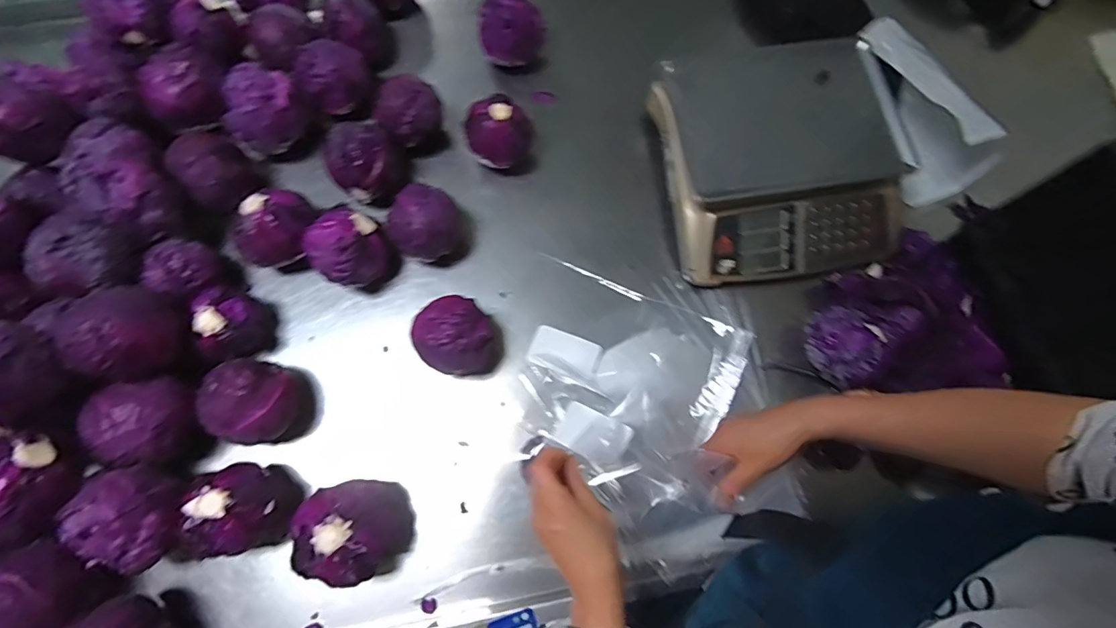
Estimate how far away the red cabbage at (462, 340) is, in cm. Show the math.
Edges: (409, 335), (502, 335)
Physical size ≈ 12.8 cm
Size in pixels = 502 - 409 = 93 px
Focal length ≈ 470 px
Depth = focal length × physical size / size in pixels = 470 × 12.8 / 93 = 64.7 cm
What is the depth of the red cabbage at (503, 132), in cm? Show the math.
Edges: (498, 93), (498, 170)
Physical size ≈ 12.0 cm
Size in pixels = 170 - 93 = 77 px
Depth = focal length × physical size / size in pixels = 470 × 12.0 / 77 = 73.2 cm
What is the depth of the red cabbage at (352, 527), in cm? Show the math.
Edges: (289, 533), (415, 533)
Physical size ≈ 15.5 cm
Size in pixels = 415 - 289 = 126 px
Depth = focal length × physical size / size in pixels = 470 × 15.5 / 126 = 57.8 cm
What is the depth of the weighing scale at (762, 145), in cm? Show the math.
Edges: (665, 184), (909, 145)
Physical size ≈ 37.9 cm
Size in pixels = √((909 - 665)² + (184 - 145)²) = 247 px
Depth = focal length × physical size / size in pixels = 470 × 37.9 / 247 = 72.1 cm
